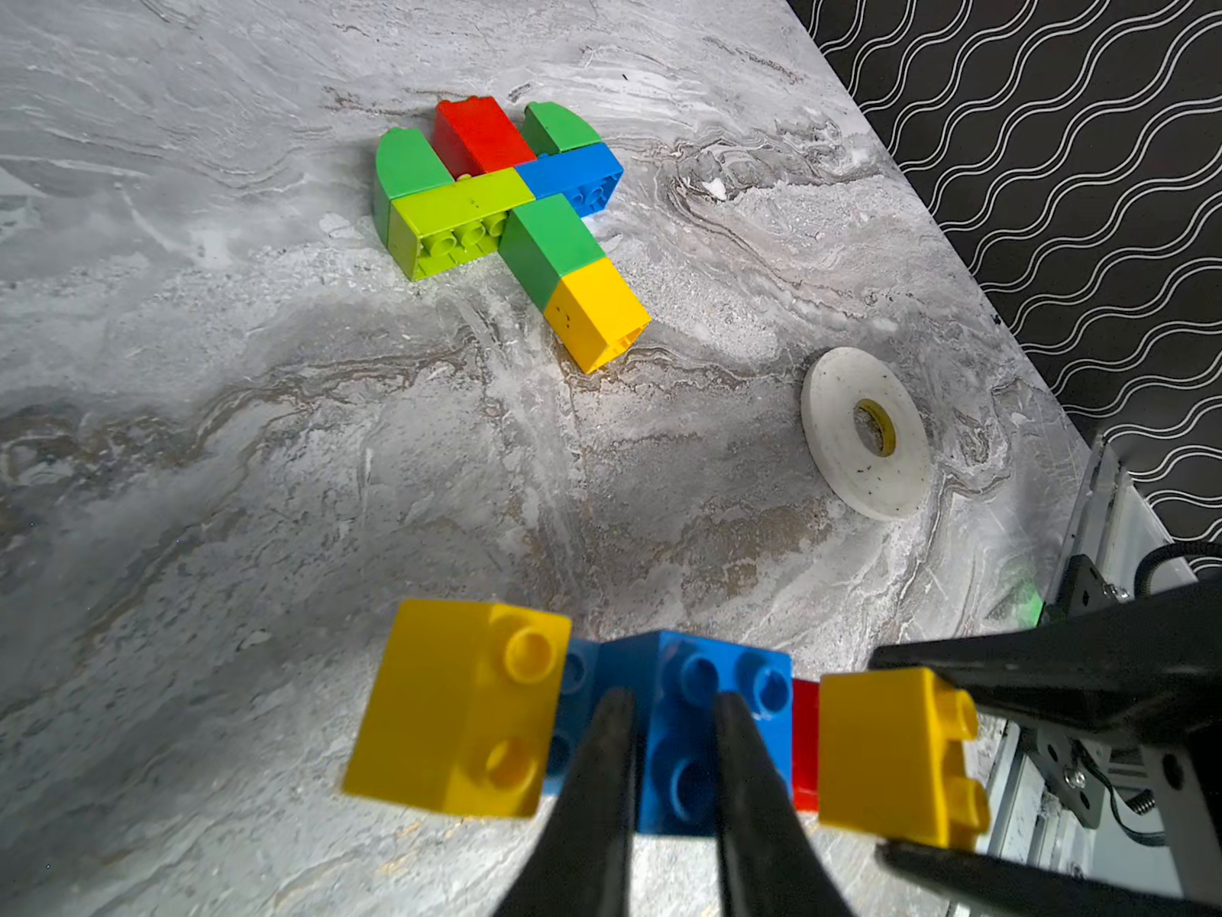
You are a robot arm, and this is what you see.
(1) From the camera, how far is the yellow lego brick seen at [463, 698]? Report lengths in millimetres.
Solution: 90 millimetres
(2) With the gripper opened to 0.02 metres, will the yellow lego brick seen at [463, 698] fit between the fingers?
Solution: no
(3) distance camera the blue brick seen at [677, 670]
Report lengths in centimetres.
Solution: 9.6 centimetres
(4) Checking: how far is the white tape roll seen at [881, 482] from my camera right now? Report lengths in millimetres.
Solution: 348 millimetres
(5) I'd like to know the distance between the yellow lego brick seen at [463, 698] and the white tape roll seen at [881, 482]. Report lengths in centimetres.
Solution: 31.2 centimetres
